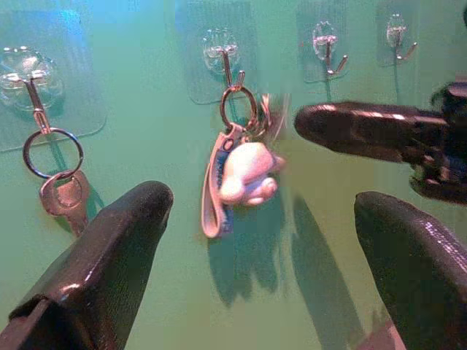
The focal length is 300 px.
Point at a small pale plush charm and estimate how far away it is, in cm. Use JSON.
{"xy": [249, 185], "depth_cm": 17.2}
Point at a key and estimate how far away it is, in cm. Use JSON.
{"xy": [63, 200], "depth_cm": 13.4}
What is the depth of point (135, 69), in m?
0.149
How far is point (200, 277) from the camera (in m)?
0.189
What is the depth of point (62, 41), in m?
0.131
